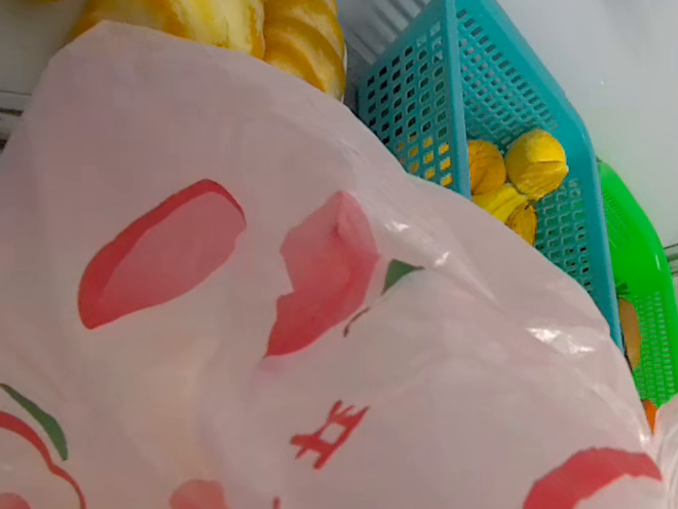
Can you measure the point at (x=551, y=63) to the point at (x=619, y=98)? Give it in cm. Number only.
8.6

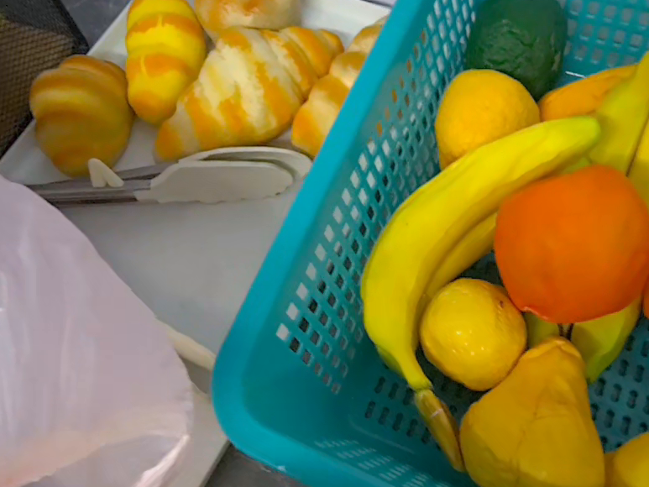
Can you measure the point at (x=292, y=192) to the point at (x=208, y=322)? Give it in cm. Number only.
10.2

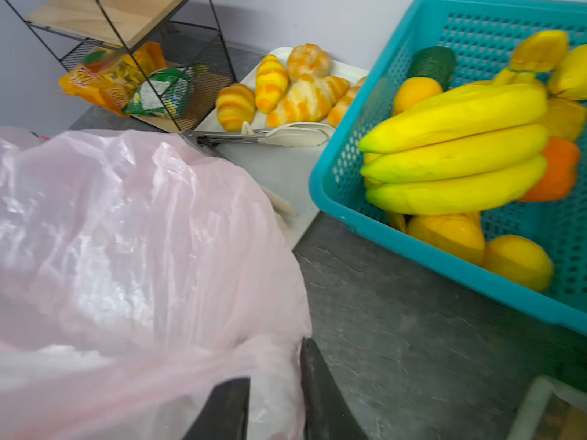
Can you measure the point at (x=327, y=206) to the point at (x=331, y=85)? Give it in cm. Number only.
24.9

